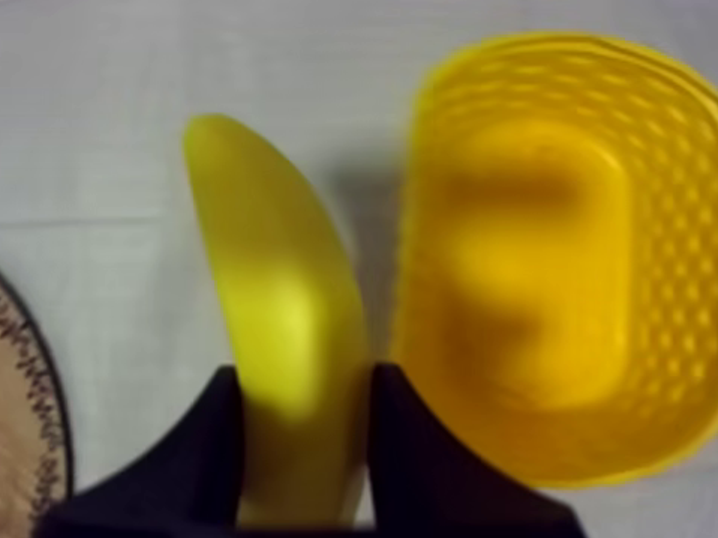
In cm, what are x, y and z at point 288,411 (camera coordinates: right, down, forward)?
(-1.5, 3.0, 12.0)

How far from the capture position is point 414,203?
25.6 cm

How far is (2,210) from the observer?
0.375 m

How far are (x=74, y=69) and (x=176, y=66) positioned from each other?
8.6 centimetres

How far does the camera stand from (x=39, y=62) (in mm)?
384

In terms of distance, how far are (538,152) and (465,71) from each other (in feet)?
0.360

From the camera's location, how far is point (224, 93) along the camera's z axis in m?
0.372

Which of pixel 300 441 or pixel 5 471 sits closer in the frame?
pixel 300 441

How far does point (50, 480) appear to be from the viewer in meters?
0.344

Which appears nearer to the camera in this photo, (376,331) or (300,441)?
(300,441)

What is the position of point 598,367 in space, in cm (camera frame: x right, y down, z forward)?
(14.7, 6.0, 33.3)

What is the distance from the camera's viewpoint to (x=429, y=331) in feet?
1.079

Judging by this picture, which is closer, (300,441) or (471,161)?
(300,441)

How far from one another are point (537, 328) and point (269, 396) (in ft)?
0.831

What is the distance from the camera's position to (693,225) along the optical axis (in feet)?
0.949

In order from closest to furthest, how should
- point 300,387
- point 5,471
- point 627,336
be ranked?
point 300,387, point 627,336, point 5,471

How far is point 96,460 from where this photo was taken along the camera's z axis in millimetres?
355

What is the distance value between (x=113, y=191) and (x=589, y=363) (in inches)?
13.00

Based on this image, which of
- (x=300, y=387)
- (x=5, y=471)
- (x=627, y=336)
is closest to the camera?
(x=300, y=387)

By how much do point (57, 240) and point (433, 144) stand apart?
0.863ft

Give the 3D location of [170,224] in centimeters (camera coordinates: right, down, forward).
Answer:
(-12.3, -3.0, 36.6)

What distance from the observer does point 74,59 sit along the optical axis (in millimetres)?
382

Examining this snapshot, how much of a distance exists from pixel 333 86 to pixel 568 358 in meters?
0.228
